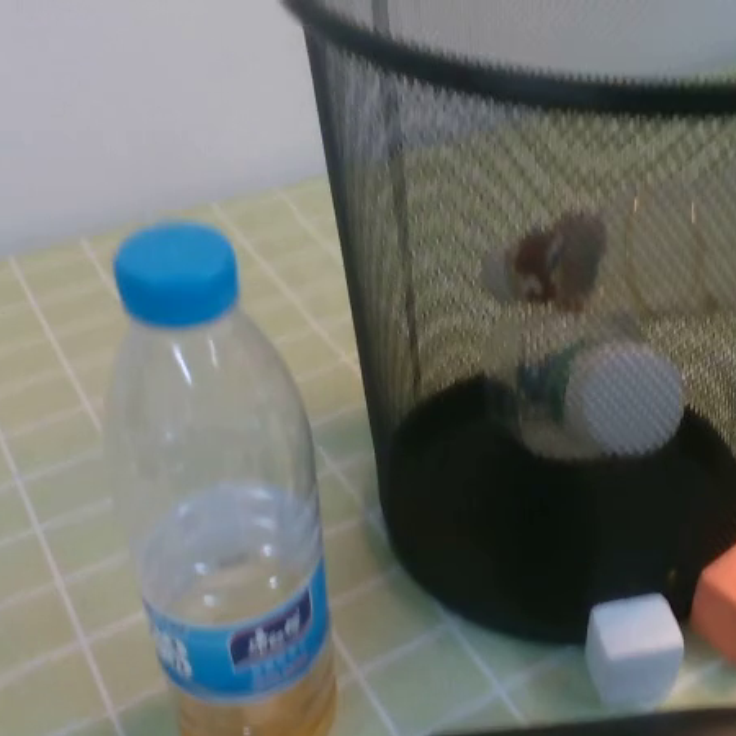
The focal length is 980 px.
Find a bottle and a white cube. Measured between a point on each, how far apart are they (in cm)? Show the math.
Bottle: pixel (210, 445), depth ≈ 28.9 cm
White cube: pixel (635, 638), depth ≈ 38.9 cm
Gap in the image plane ≈ 16.2 cm
Depth gap = 38.9 - 28.9 = 10.0 cm
Total distance = √(gap in the image plane² + depth gap²) = √(16.2² + 10.0²) = 19.0 cm
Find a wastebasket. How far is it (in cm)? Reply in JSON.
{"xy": [609, 205], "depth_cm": 27.7}
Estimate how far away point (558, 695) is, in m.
0.422
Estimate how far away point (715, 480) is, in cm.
38.9
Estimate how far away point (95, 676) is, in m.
0.432
